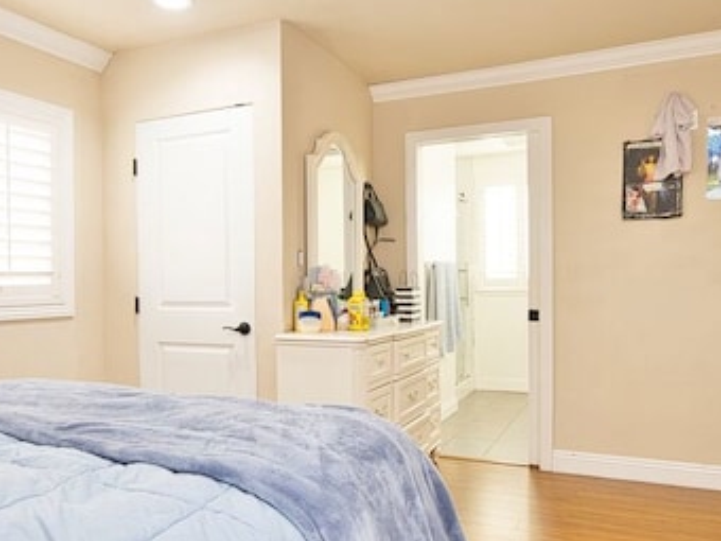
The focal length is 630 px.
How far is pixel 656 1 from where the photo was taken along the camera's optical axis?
10.6 feet

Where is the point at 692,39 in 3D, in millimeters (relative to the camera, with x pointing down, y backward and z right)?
(-1282, -3747, 1824)

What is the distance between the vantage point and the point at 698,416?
3.75 m

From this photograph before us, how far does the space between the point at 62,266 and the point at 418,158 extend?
2.40 m

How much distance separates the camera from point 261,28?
3247mm

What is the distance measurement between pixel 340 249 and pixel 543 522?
5.99ft

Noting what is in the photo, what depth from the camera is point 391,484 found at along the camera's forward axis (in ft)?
4.74

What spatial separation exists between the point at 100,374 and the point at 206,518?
287 cm

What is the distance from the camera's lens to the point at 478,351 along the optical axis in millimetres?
6873

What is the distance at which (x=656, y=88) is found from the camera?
3.86 metres

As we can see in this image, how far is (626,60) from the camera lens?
3.90 meters

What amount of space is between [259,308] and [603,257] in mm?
2113

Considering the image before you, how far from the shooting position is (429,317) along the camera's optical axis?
4882 mm

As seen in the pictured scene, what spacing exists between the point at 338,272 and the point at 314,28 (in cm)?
133

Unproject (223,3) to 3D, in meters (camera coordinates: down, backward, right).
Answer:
(-1.27, -3.01, -0.66)

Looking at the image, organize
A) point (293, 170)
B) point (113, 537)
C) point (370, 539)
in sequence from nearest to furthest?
point (113, 537) < point (370, 539) < point (293, 170)

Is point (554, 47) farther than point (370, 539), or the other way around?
point (554, 47)

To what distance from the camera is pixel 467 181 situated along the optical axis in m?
6.69

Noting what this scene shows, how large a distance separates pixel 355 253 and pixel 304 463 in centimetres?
281

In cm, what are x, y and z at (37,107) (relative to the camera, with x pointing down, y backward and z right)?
(-86, -321, -171)

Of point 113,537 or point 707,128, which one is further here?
point 707,128

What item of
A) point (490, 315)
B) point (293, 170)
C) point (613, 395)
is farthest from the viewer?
point (490, 315)
